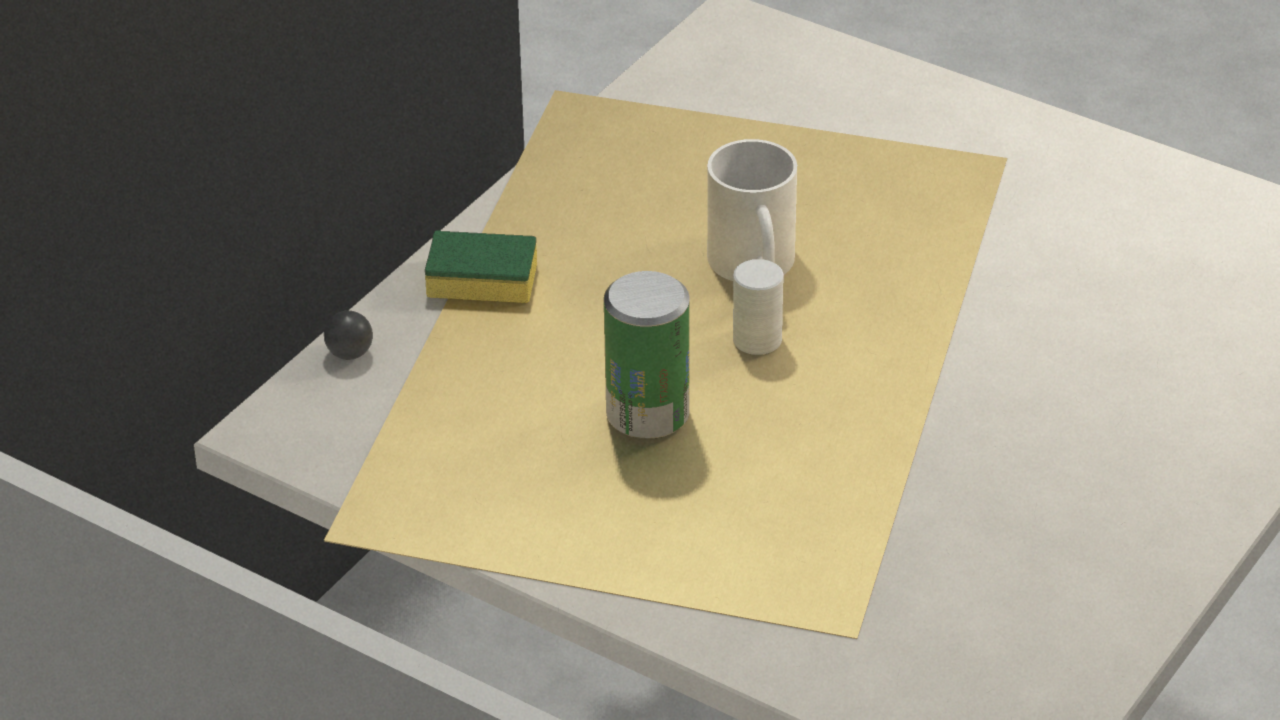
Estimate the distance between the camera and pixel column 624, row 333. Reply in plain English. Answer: That's 240 cm.
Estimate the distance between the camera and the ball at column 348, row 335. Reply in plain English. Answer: That's 253 cm.
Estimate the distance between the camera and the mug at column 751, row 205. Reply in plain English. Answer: That's 257 cm.
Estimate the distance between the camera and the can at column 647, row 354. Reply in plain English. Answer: That's 241 cm.
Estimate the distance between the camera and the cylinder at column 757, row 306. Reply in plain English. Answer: That's 252 cm.
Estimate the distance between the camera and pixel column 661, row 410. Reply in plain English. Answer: That's 245 cm.
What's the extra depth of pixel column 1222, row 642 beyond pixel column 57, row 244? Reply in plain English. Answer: About 52 cm further away.
